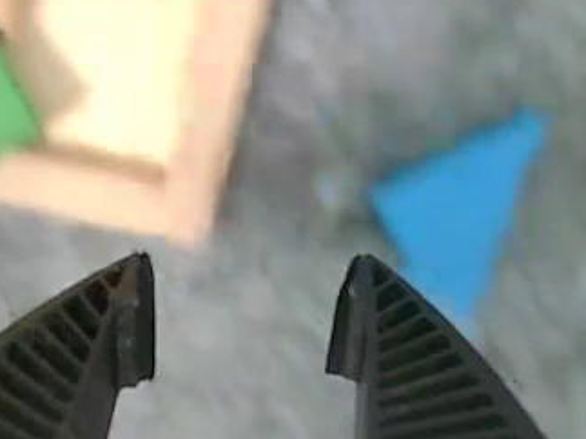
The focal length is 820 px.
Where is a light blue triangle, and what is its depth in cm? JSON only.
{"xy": [458, 204], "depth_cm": 15.7}
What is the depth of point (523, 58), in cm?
16.0
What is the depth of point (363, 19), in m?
0.158
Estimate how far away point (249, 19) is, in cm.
15.1
